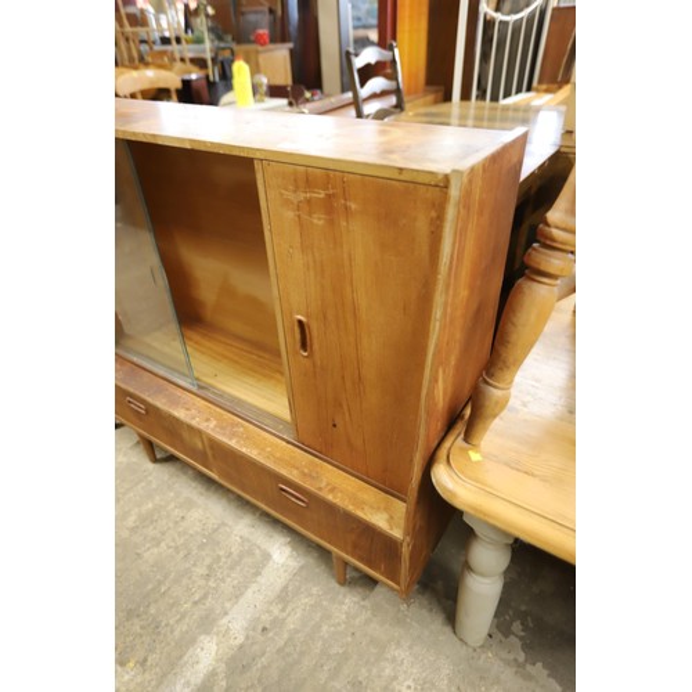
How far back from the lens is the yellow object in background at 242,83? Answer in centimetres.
261.5 centimetres
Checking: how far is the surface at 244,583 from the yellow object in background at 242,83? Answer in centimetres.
216.5 centimetres
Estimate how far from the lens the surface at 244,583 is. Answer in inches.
72.0 inches
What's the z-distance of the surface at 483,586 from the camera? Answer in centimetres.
147.2 centimetres
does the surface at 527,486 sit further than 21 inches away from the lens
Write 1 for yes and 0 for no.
1
